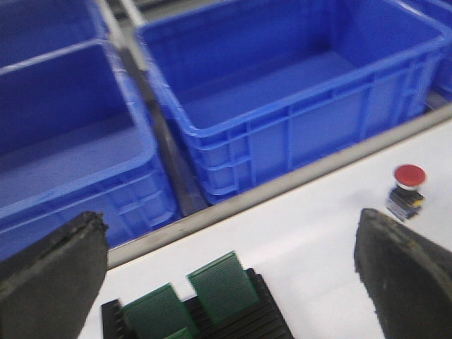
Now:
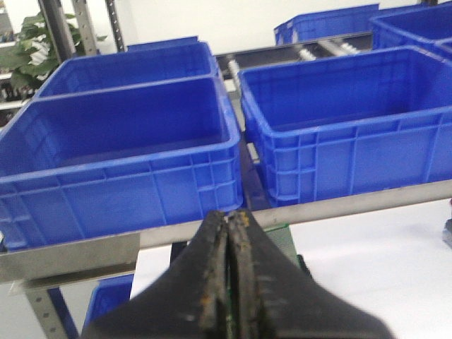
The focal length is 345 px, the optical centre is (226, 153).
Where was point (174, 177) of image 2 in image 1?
[83, 209]
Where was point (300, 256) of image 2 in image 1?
[250, 269]
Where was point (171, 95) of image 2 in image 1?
[53, 76]
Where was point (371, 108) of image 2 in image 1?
[292, 48]
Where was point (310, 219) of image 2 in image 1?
[252, 203]
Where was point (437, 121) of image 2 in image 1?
[371, 79]
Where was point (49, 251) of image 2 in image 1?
out of view
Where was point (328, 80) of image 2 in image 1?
[244, 24]
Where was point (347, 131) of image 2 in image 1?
[279, 111]
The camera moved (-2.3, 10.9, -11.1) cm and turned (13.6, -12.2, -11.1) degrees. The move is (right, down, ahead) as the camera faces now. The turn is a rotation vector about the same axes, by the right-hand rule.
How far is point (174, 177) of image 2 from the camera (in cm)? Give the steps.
Match in image 1: (83, 209)
Lens distortion: small
Without the rotation = (83, 209) rotated by (-13.6, 12.2, 11.1) degrees = (142, 269)
Disparity in y = 269 − 177 = 92 px
Pixels from centre = 269 − 153 = 116 px
Depth = (focal length × move down − pixels from centre × move ahead) ÷ disparity = (345 × 10.9 − 116 × (-11.1)) ÷ 92 = (3760.5 − (-1287.6)) ÷ 92 = 5048.1 ÷ 92 = 54.9 cm
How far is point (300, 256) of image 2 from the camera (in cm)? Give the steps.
Match in image 1: (250, 269)
Lens distortion: small
Without the rotation = (250, 269) rotated by (-13.6, 12.2, 11.1) degrees = (298, 387)
Disparity in y = 387 − 256 = 131 px
Pixels from centre = 387 − 153 = 234 px
Depth = (focal length × move down − pixels from centre × move ahead) ÷ disparity = (345 × 10.9 − 234 × (-11.1)) ÷ 131 = (3760.5 − (-2597.4)) ÷ 131 = 6357.9 ÷ 131 = 48.5 cm
